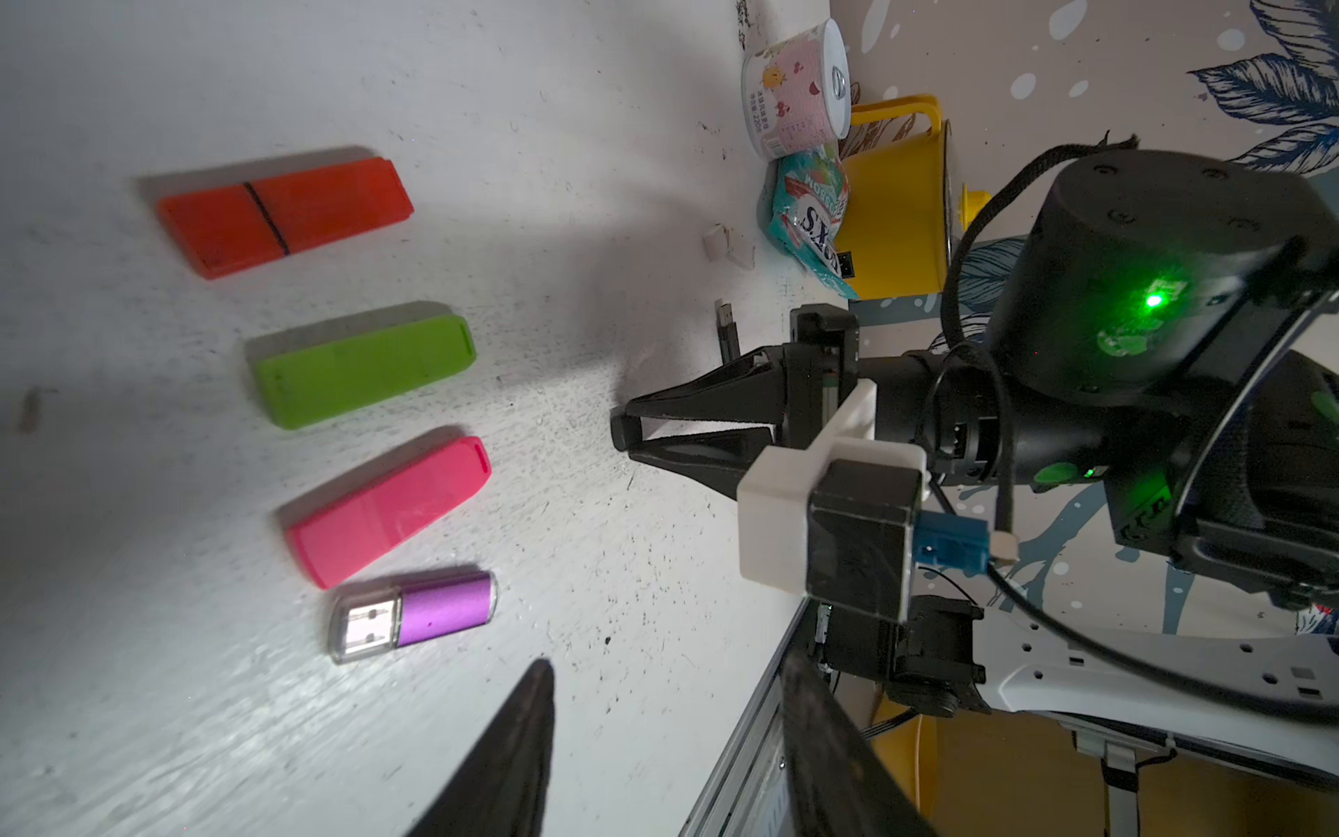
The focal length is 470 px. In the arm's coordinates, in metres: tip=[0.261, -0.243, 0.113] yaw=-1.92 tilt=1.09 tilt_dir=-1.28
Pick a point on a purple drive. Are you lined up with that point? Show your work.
Purple drive: pixel (434, 607)
Spot straight below the gripper: (419, 600)
Error right in the image ≈ 0.004 m
Error up in the image ≈ -0.003 m
Image right, in the arm's axes = (cos(yaw), sin(yaw)) = (cos(-1.92), sin(-1.92)) = (-0.342, -0.940)
Image up, in the arm's axes = (-sin(yaw), cos(yaw)) = (0.940, -0.342)
Move = error right · image right + error up · image up = 0.004 · (-0.342, -0.940) + (-0.003) · (0.940, -0.342) = (-0.004, -0.003) m
New position = tip + move = (0.261, -0.243) + (-0.004, -0.003) = (0.257, -0.246) m
Distance to move = √((-0.004)² + (-0.003)²) = 0.005 m
Lined up (within 0.02 m)? 0.005 < 0.02, so yes
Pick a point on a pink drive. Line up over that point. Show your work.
Pink drive: pixel (391, 508)
Spot straight below the gripper: (419, 600)
Error right in the image ≈ -0.010 m
Error up in the image ≈ 0.028 m
Image right, in the arm's axes = (cos(yaw), sin(yaw)) = (cos(-1.92), sin(-1.92)) = (-0.342, -0.940)
Image up, in the arm's axes = (-sin(yaw), cos(yaw)) = (0.940, -0.342)
Move = error right · image right + error up · image up = -0.010 · (-0.342, -0.940) + 0.028 · (0.940, -0.342) = (0.030, 0.000) m
New position = tip + move = (0.261, -0.243) + (0.030, 0.000) = (0.291, -0.243) m
Distance to move = √(0.030² + 0.000²) = 0.030 m
Lined up before moving (within 0.02 m)? 0.030 ≥ 0.02, so no
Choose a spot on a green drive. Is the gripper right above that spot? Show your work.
Green drive: pixel (362, 368)
Spot straight below the gripper: (419, 600)
Error right in the image ≈ -0.020 m
Error up in the image ≈ 0.065 m
Image right, in the arm's axes = (cos(yaw), sin(yaw)) = (cos(-1.92), sin(-1.92)) = (-0.342, -0.940)
Image up, in the arm's axes = (-sin(yaw), cos(yaw)) = (0.940, -0.342)
Move = error right · image right + error up · image up = -0.020 · (-0.342, -0.940) + 0.065 · (0.940, -0.342) = (0.068, -0.003) m
New position = tip + move = (0.261, -0.243) + (0.068, -0.003) = (0.329, -0.246) m
Distance to move = √(0.068² + (-0.003)²) = 0.068 m
Lined up (within 0.02 m)? 0.068 ≥ 0.02, so no
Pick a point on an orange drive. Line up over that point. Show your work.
Orange drive: pixel (286, 217)
Spot straight below the gripper: (419, 600)
Error right in the image ≈ -0.040 m
Error up in the image ≈ 0.097 m
Image right, in the arm's axes = (cos(yaw), sin(yaw)) = (cos(-1.92), sin(-1.92)) = (-0.342, -0.940)
Image up, in the arm's axes = (-sin(yaw), cos(yaw)) = (0.940, -0.342)
Move = error right · image right + error up · image up = -0.040 · (-0.342, -0.940) + 0.097 · (0.940, -0.342) = (0.105, 0.004) m
New position = tip + move = (0.261, -0.243) + (0.105, 0.004) = (0.366, -0.239) m
Distance to move = √(0.105² + 0.004²) = 0.105 m
Lined up before moving (within 0.02 m)? 0.105 ≥ 0.02, so no
